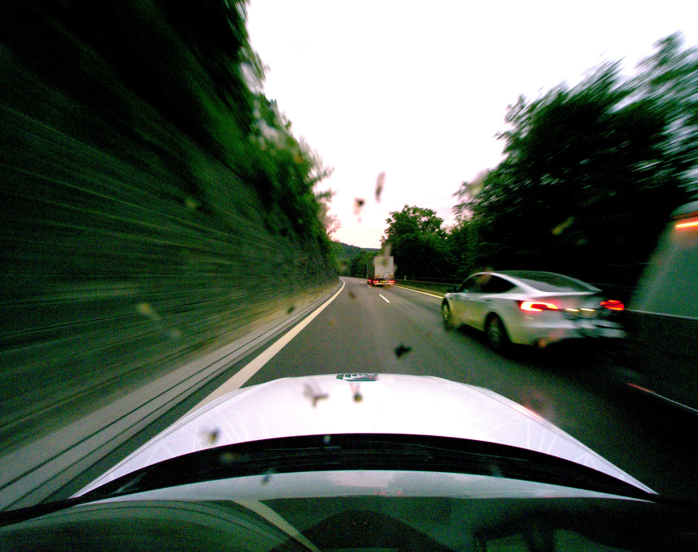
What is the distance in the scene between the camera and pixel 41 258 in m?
2.71

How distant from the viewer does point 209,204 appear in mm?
6471

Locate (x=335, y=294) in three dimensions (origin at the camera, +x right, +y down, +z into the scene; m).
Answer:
(-1.50, 1.63, 21.66)

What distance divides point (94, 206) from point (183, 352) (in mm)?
2417

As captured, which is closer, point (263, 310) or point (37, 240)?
point (37, 240)

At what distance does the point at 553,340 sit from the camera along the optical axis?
3.75 m

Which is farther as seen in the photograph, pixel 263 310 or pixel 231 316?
pixel 263 310

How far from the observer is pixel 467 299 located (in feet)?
21.4

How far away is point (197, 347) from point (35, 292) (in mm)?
2409

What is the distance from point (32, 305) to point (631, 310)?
700 centimetres

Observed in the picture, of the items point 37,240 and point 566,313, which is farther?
point 566,313

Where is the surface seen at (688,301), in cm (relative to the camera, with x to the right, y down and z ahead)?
(302, 24, 236)

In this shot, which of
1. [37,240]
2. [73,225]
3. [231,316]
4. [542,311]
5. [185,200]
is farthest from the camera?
[231,316]

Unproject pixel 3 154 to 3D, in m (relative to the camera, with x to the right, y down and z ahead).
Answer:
(-3.55, -1.20, 2.64)

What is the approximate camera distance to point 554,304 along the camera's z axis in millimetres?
3798

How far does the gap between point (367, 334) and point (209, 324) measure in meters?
3.58

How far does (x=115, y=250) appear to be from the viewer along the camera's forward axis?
11.9 ft

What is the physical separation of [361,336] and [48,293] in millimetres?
5202

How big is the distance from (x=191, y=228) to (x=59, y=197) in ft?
7.99

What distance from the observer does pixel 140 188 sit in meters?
4.39

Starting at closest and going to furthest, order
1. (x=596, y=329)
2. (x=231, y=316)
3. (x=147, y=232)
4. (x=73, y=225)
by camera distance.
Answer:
(x=73, y=225) < (x=596, y=329) < (x=147, y=232) < (x=231, y=316)

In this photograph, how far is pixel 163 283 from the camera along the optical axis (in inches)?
171

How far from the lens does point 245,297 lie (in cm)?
700
